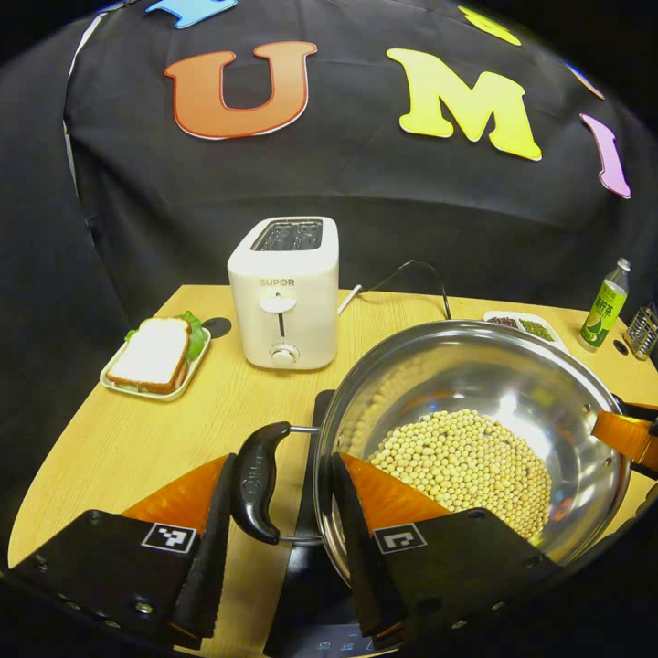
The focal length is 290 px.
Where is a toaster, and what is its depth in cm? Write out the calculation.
Pixel: (284, 291)
Opposite edges: (232, 293), (338, 293)
Apparent span = 338 − 232 = 106 px
Physical span ≈ 10.7 cm
Depth = focal length × physical span / apparent span = 290 × 10.7 / 106 = 29.3 cm
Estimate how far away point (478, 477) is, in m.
0.168
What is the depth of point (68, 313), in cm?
50.0
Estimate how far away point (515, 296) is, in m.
0.570
